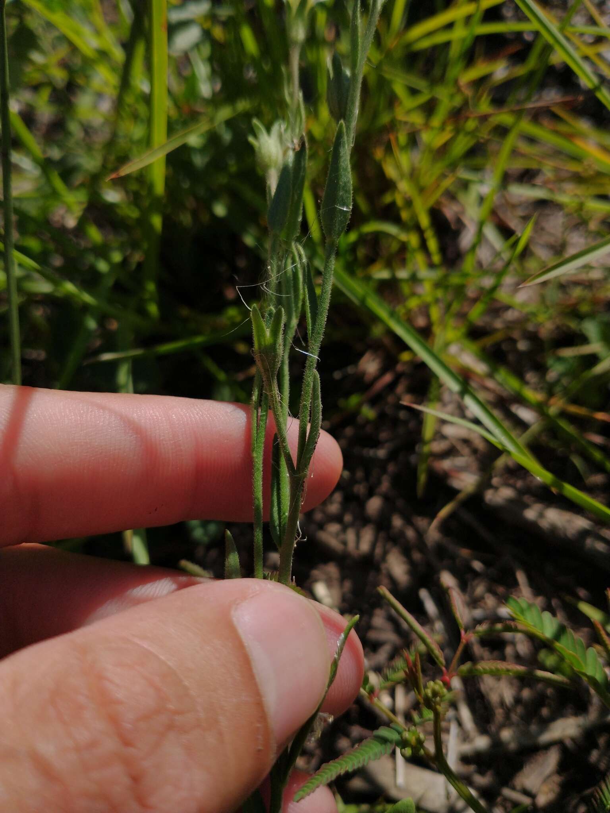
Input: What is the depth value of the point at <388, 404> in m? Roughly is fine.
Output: 0.15 m
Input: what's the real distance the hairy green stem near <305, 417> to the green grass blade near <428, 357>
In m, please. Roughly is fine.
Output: 0.03 m
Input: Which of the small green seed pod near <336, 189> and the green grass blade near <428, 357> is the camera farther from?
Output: the green grass blade
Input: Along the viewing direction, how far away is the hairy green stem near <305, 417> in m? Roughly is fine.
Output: 0.10 m
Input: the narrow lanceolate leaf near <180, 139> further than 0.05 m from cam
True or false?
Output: true
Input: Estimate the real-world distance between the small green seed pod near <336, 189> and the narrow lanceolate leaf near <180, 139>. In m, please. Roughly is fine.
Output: 0.04 m
